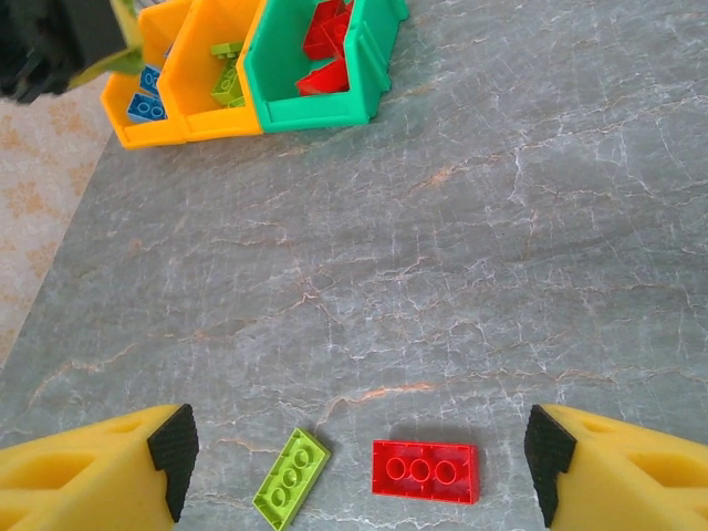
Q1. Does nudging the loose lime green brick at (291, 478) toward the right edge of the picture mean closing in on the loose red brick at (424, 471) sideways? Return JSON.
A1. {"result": "yes"}

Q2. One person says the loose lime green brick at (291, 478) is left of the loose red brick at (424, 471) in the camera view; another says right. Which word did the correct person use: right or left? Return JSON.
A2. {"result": "left"}

